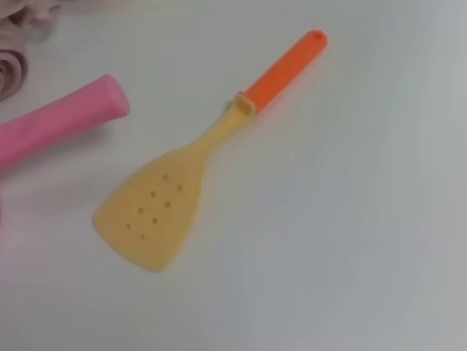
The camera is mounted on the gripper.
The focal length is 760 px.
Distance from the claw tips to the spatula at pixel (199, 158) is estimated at 30 centimeters.
